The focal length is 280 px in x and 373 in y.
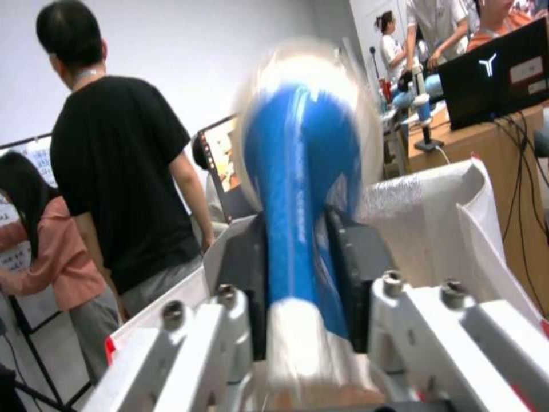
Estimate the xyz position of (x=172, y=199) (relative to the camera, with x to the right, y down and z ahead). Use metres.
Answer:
(-0.386, -0.026, 1.058)

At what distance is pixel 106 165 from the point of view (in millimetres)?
946

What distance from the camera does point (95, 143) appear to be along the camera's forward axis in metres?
0.940

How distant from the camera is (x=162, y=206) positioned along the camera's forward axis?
3.358ft

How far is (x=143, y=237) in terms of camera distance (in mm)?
1002

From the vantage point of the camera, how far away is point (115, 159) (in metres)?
0.954

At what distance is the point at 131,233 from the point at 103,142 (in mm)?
250

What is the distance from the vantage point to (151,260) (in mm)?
1007

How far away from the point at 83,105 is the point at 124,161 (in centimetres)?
19.6

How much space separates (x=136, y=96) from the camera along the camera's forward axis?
3.263 feet

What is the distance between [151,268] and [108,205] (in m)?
0.221

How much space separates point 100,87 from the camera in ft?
3.136

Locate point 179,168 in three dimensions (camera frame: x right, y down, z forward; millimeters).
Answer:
(-359, -115, 1056)

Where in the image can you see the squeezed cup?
(299,171)
